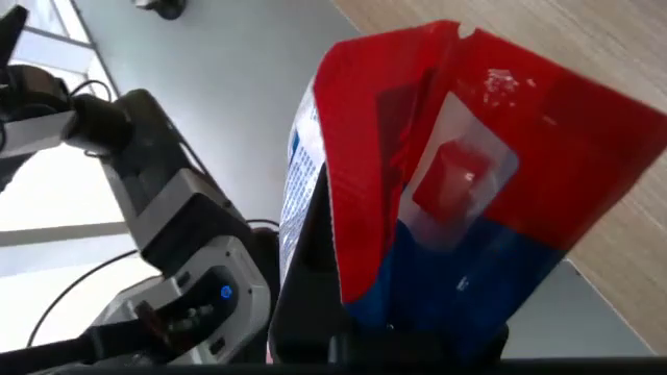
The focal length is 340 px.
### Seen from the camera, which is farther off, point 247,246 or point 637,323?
point 247,246

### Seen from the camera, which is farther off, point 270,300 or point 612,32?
point 270,300

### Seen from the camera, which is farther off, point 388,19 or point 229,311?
point 229,311

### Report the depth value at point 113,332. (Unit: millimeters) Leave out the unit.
366

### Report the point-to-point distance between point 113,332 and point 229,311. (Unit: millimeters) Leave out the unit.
135

